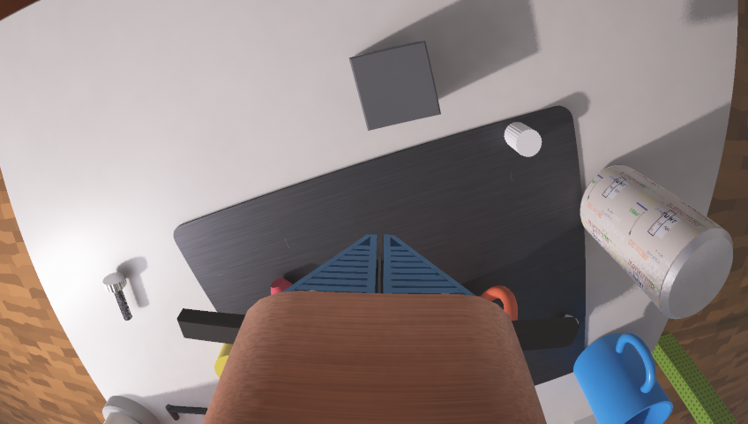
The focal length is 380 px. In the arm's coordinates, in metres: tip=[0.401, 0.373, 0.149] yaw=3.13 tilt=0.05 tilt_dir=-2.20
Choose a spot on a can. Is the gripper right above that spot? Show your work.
Can: at (657, 239)
Spot straight below the gripper: (376, 155)
Error right in the picture ~ 0.168 m
Error up in the picture ~ -0.016 m
Picture right, in the arm's axes = (cos(yaw), sin(yaw)) = (cos(3.13), sin(3.13)) = (-1.000, 0.012)
Picture up, in the arm's axes = (-sin(yaw), cos(yaw)) = (-0.012, -1.000)
Move = error right * picture right + error up * picture up = 0.168 * (-1.000, 0.012) + (-0.016) * (-0.012, -1.000) = (-0.168, 0.018) m
Target = tip + move = (0.401, 0.373) + (-0.168, 0.018) = (0.233, 0.391) m
Distance to move = sqrt((-0.168)**2 + 0.018**2) = 0.169 m
Lined up (within 0.02 m)? 0.169 >= 0.02, so no
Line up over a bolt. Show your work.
Bolt: at (115, 286)
Spot straight below the gripper: (376, 155)
Error right in the picture ~ -0.241 m
Error up in the picture ~ -0.113 m
Picture right, in the arm's axes = (cos(yaw), sin(yaw)) = (cos(3.13), sin(3.13)) = (-1.000, 0.012)
Picture up, in the arm's axes = (-sin(yaw), cos(yaw)) = (-0.012, -1.000)
Move = error right * picture right + error up * picture up = -0.241 * (-1.000, 0.012) + (-0.113) * (-0.012, -1.000) = (0.242, 0.110) m
Target = tip + move = (0.401, 0.373) + (0.242, 0.110) = (0.643, 0.483) m
Distance to move = sqrt(0.242**2 + 0.110**2) = 0.266 m
Lined up to begin with (within 0.02 m)? 0.266 >= 0.02, so no
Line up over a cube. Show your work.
Cube: at (395, 85)
Spot straight below the gripper: (376, 155)
Error right in the picture ~ 0.010 m
Error up in the picture ~ 0.054 m
Picture right, in the arm's axes = (cos(yaw), sin(yaw)) = (cos(3.13), sin(3.13)) = (-1.000, 0.012)
Picture up, in the arm's axes = (-sin(yaw), cos(yaw)) = (-0.012, -1.000)
Move = error right * picture right + error up * picture up = 0.010 * (-1.000, 0.012) + 0.054 * (-0.012, -1.000) = (-0.011, -0.054) m
Target = tip + move = (0.401, 0.373) + (-0.011, -0.054) = (0.390, 0.319) m
Distance to move = sqrt((-0.011)**2 + (-0.054)**2) = 0.055 m
Lined up to begin with (within 0.02 m)? 0.055 >= 0.02, so no
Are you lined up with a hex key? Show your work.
Hex key: at (184, 410)
Spot straight below the gripper: (376, 155)
Error right in the picture ~ -0.233 m
Error up in the picture ~ -0.312 m
Picture right, in the arm's axes = (cos(yaw), sin(yaw)) = (cos(3.13), sin(3.13)) = (-1.000, 0.012)
Picture up, in the arm's axes = (-sin(yaw), cos(yaw)) = (-0.012, -1.000)
Move = error right * picture right + error up * picture up = -0.233 * (-1.000, 0.012) + (-0.312) * (-0.012, -1.000) = (0.237, 0.309) m
Target = tip + move = (0.401, 0.373) + (0.237, 0.309) = (0.638, 0.682) m
Distance to move = sqrt(0.237**2 + 0.309**2) = 0.389 m
Lined up (within 0.02 m)? 0.389 >= 0.02, so no
